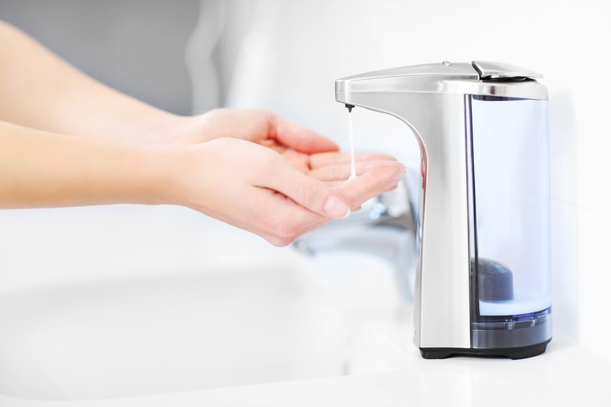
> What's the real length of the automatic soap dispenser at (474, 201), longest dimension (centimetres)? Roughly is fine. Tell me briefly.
19 cm or so.
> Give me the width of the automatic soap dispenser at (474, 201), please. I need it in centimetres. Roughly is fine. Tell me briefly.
Somewhere near 8 cm.
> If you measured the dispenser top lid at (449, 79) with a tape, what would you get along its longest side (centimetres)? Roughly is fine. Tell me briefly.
Approximately 13 cm.
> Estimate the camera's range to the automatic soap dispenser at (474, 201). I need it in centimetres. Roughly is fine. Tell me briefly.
Looks like 63 cm.
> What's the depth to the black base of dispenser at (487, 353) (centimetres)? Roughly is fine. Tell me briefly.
Depth: 64 cm.
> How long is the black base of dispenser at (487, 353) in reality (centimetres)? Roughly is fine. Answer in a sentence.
It comes to about 8 cm.
